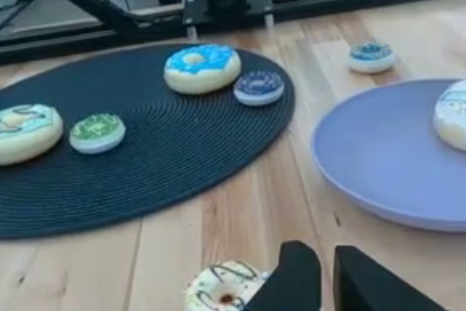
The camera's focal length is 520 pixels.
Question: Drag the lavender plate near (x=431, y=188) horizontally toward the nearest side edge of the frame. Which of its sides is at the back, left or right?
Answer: Left.

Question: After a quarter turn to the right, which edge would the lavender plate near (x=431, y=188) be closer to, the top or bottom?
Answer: Bottom.

